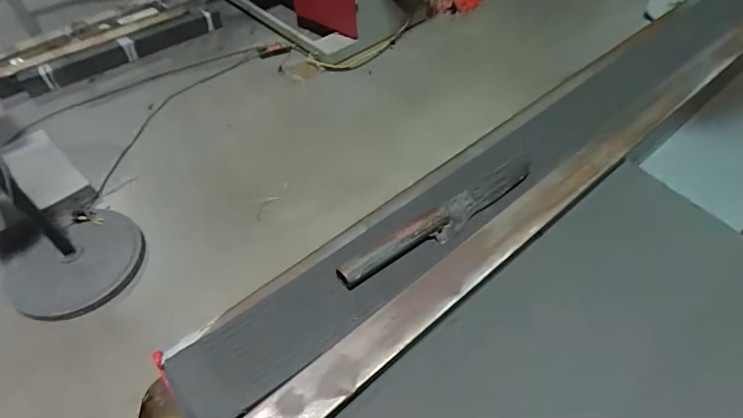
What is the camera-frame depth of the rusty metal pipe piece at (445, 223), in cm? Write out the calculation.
Opposite edges: (342, 284), (529, 170)
Actual size parallel to the image plane ≈ 20.9 cm
Apparent size = √((529 - 342)² + (284 - 170)²) = 219 px
Focal length ≈ 450 px
Distance from the camera = focal length × actual size / apparent size = 450 × 20.9 / 219 = 42.9 cm
